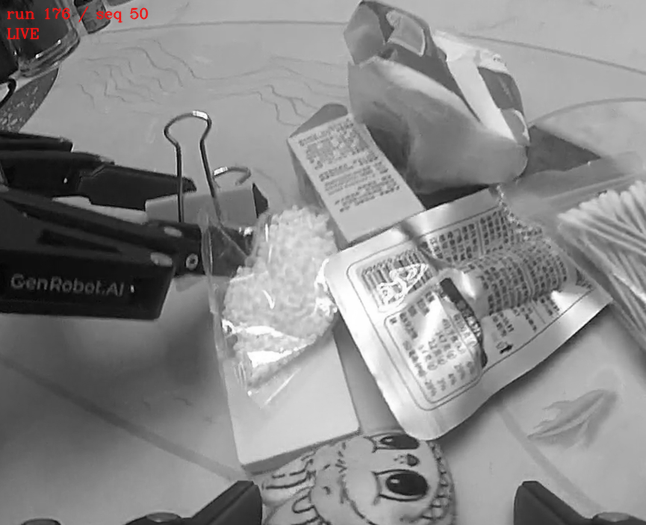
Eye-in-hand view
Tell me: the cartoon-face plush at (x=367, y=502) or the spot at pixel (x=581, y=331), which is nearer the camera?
The cartoon-face plush at (x=367, y=502)
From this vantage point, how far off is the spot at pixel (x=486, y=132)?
198 mm
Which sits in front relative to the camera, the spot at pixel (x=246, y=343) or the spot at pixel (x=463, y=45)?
The spot at pixel (x=246, y=343)
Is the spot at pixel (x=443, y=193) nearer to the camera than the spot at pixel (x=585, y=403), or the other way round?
The spot at pixel (x=585, y=403)
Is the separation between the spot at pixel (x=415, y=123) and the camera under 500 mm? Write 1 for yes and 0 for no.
1
